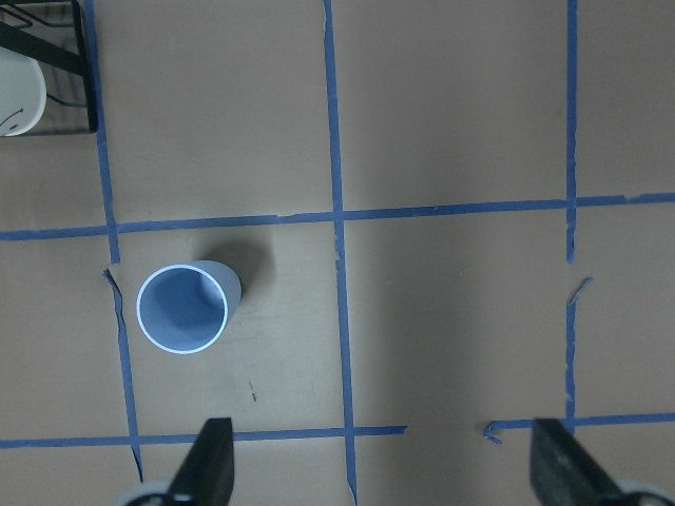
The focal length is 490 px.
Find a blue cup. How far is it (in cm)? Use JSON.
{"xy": [188, 300], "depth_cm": 48.5}
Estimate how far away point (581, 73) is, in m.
0.458
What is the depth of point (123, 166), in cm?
48.2
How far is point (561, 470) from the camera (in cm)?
12.5
